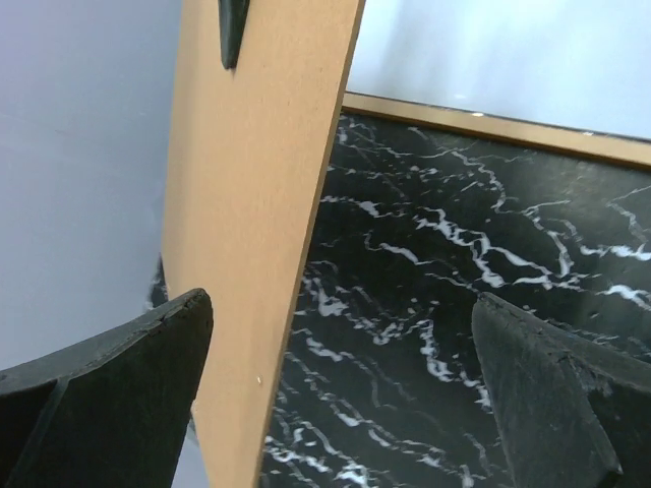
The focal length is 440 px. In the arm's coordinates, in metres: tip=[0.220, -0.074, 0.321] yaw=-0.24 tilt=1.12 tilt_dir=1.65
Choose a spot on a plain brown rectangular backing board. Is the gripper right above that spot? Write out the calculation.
Plain brown rectangular backing board: at (255, 112)
Going straight down, the gripper lands at: (522, 309)
Offset right in the image: about -0.060 m
Offset up in the image: about 0.089 m
Image right, in the arm's axes = (cos(yaw), sin(yaw)) = (cos(-0.24), sin(-0.24)) = (0.971, -0.238)
Image up, in the arm's axes = (-sin(yaw), cos(yaw)) = (0.238, 0.971)
Move = offset right * image right + offset up * image up = -0.060 * (0.971, -0.238) + 0.089 * (0.238, 0.971) = (-0.037, 0.101) m
New position = tip + move = (0.220, -0.074) + (-0.037, 0.101) = (0.183, 0.027) m
Distance to move = sqrt((-0.037)^2 + 0.101^2) = 0.108 m
Lined up (within 0.02 m)? 0.108 >= 0.02, so no
